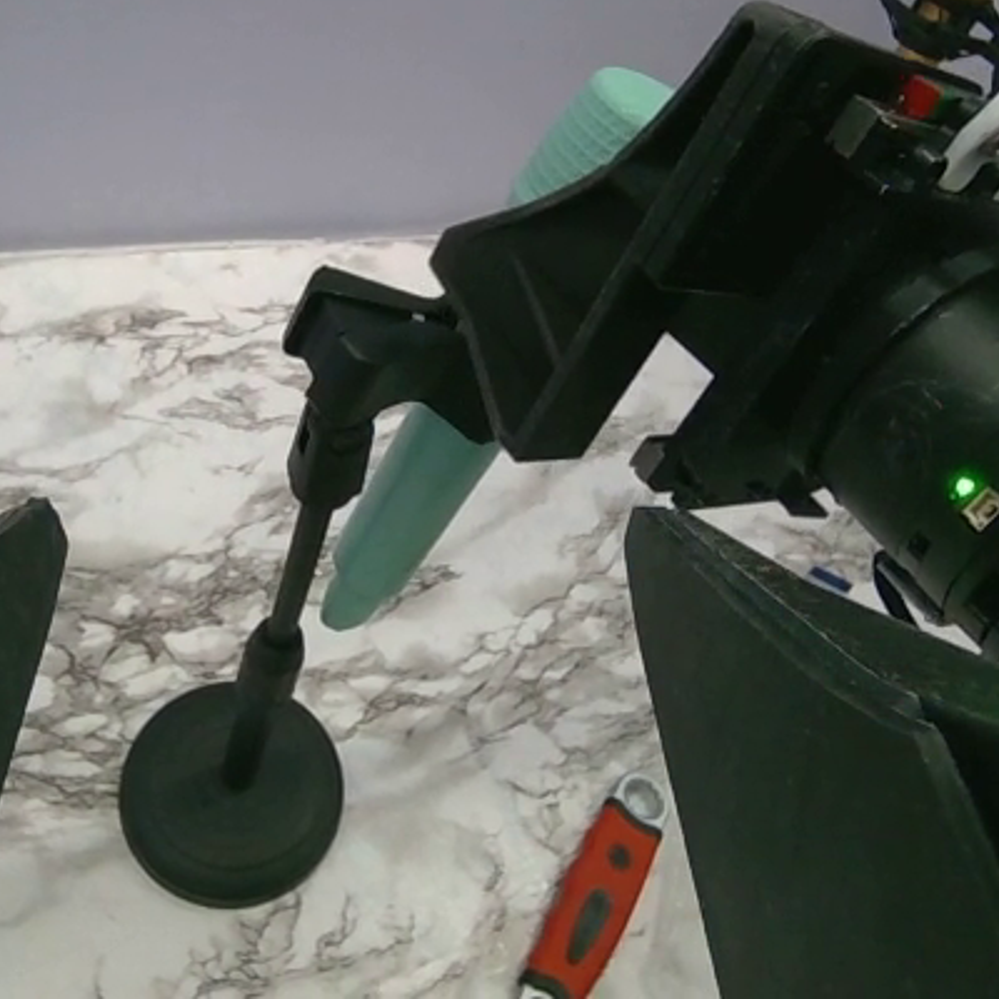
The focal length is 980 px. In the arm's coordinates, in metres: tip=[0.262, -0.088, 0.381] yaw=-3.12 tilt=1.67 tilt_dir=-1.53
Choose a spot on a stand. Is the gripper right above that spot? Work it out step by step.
Stand: at (241, 787)
Spot straight below the gripper: below the picture
Gap right in the picture ≈ 0.013 m
Gap up in the picture ≈ 0.115 m
Picture right, in the arm's axes = (cos(yaw), sin(yaw)) = (cos(-3.12), sin(-3.12)) = (-1.000, -0.022)
Picture up, in the arm's axes = (-sin(yaw), cos(yaw)) = (0.022, -1.000)
Move = gap right × picture right + gap up × picture up = 0.013 × (-1.000, -0.022) + 0.115 × (0.022, -1.000) = (-0.010, -0.115) m
New position = tip + move = (0.262, -0.088) + (-0.010, -0.115) = (0.252, -0.203) m
Length of the move = √((-0.010)² + (-0.115)²) = 0.115 m
Lined up (within 0.02 m)? 0.115 ≥ 0.02, so no
